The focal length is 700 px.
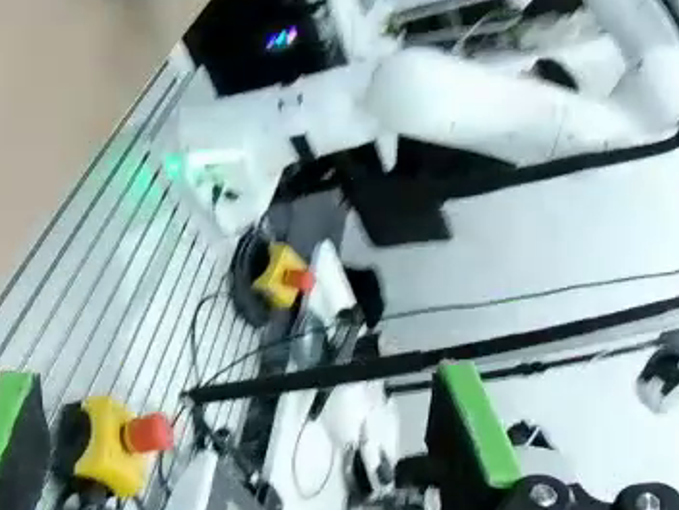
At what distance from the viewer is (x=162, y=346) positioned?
853 millimetres

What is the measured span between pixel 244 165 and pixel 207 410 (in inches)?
13.39

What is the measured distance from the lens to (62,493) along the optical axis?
2.043ft

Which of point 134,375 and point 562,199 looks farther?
point 562,199

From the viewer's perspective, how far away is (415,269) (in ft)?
11.662

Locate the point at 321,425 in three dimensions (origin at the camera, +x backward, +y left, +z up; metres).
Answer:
(-1.138, 0.026, -0.283)

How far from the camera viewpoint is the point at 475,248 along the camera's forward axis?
3.507 m

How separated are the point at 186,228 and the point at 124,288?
18.3 centimetres

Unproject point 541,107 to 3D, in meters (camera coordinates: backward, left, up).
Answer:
(-0.851, -0.259, 0.181)

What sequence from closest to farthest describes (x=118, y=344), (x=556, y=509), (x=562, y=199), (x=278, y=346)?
(x=556, y=509) < (x=118, y=344) < (x=278, y=346) < (x=562, y=199)

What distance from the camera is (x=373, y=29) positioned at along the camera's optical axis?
234.8cm

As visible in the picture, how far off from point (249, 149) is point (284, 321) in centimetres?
36.2

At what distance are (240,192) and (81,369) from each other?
0.377 meters

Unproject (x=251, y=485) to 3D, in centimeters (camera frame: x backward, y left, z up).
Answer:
(-91.8, 11.3, -31.6)

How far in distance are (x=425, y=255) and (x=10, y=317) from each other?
3082 mm

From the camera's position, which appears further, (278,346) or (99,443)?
(278,346)

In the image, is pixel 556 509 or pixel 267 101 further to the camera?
pixel 267 101

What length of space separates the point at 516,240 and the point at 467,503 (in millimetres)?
3448

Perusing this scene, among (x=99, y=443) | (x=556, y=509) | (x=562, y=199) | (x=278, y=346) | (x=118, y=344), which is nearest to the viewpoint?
(x=556, y=509)

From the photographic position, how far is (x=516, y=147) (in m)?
0.867

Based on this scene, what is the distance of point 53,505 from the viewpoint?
607 millimetres

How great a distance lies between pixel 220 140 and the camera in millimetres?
938

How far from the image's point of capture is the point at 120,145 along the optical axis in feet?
2.713
